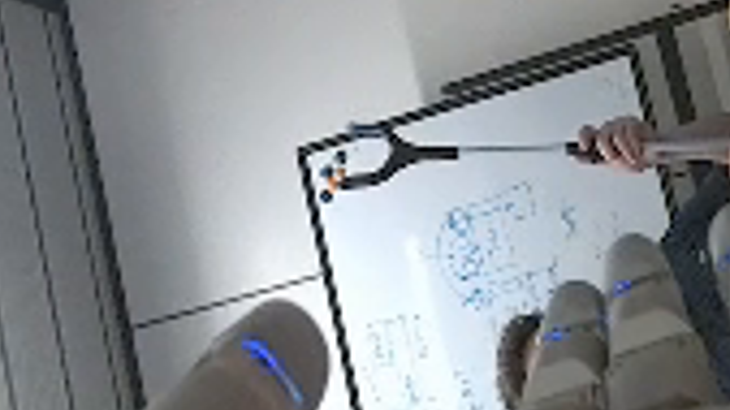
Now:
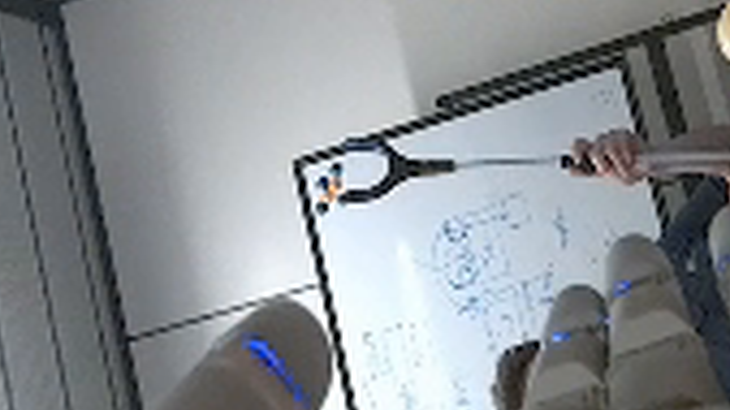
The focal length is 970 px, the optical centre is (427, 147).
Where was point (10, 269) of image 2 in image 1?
[12, 259]
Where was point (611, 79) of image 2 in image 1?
[620, 66]
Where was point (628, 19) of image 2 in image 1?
[639, 6]
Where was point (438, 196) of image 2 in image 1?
[443, 185]
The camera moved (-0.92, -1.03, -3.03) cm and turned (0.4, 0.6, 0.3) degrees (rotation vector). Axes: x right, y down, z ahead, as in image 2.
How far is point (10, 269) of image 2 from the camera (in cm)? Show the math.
In image 1: (12, 259)
Lens distortion: small, but non-square pixels can throw off triangulation
Depth by eye ~ 241.0 cm
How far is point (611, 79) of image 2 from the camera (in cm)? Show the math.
In image 1: (620, 66)
Lens distortion: small
Corrected for the turn = (620, 66) rotated by (-0.4, -0.6, -0.3) degrees = (609, 72)
Disparity in y = 72 - 79 = -7 px, too small to triangulate
Depth by eye ~ 242.8 cm
